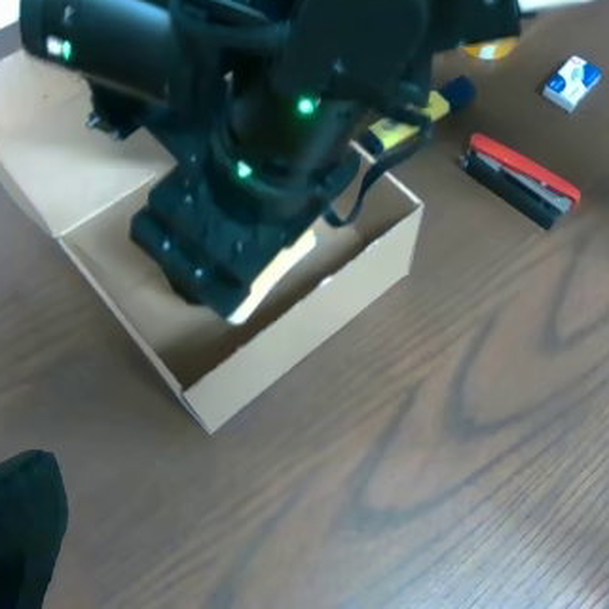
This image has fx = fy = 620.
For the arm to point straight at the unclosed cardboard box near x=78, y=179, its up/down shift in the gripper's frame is 0.055m down.
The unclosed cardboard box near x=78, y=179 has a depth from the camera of 0.411m.
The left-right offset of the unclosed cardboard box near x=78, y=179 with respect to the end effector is 0.177m left.
